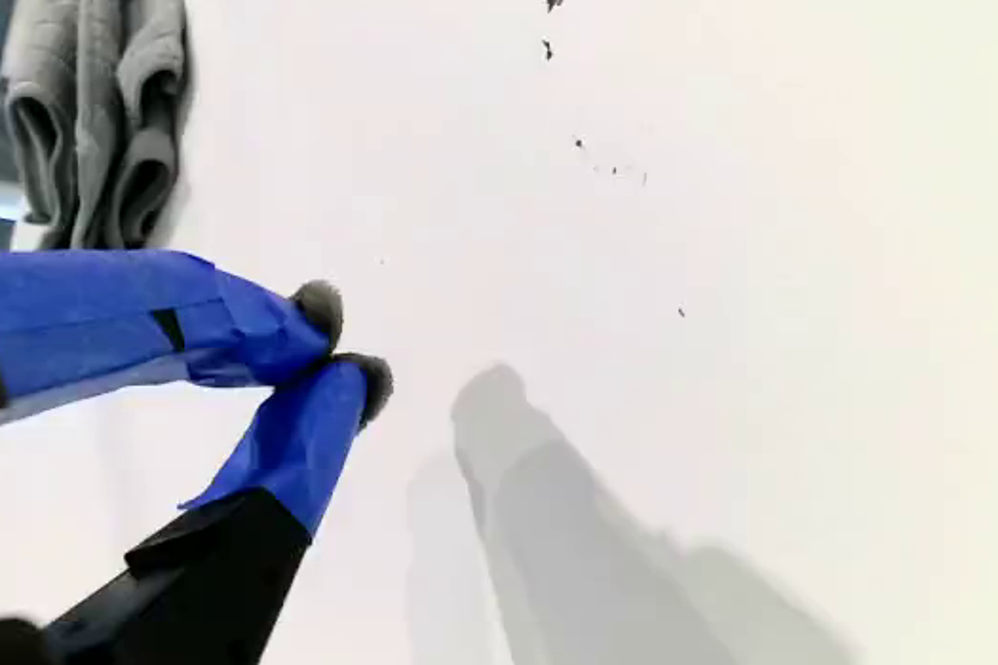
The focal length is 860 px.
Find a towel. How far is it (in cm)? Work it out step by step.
Position in the image: (97, 82)
Edge pixels: (10, 82), (183, 82)
Apparent size = 183 − 10 = 173 px
Physical size ≈ 6.9 cm
Distance from the camera = focal length × physical size ÷ apparent size = 860 × 6.9 ÷ 173 = 34.3 cm
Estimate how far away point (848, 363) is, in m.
0.097
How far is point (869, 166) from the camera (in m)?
0.098
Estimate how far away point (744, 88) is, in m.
0.114
